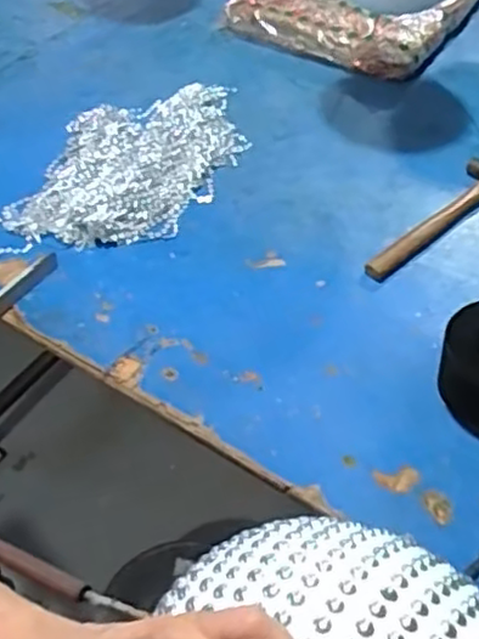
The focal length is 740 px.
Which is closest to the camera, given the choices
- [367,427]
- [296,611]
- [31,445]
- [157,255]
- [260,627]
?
[260,627]

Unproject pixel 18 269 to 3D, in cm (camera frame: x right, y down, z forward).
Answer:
(-28.0, -6.4, 92.0)

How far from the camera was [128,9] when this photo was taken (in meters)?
1.415

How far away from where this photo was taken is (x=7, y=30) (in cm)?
135.8

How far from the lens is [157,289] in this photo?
89.4cm

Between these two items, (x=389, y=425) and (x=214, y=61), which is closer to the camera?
(x=389, y=425)

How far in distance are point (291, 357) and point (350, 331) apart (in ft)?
0.274

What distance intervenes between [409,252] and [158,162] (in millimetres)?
362

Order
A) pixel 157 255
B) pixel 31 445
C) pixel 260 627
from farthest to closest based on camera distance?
pixel 31 445
pixel 157 255
pixel 260 627

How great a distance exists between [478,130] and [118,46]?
640mm

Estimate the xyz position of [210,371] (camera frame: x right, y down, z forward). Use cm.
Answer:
(-3.2, 5.6, 82.6)

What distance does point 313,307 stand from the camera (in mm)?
900

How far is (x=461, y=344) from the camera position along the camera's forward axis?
77.1 cm

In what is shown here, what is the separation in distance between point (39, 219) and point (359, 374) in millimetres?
452

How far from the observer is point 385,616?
1.028 ft

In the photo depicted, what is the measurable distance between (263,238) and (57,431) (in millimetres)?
808

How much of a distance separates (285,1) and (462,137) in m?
0.427

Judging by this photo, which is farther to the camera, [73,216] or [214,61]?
[214,61]

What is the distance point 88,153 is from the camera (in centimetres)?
106.5

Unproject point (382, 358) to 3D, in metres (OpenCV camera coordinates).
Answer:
(0.159, 0.043, 0.858)

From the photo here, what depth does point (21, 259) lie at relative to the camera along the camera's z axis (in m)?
0.931

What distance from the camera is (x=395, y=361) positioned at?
2.808ft

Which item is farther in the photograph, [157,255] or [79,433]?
[79,433]
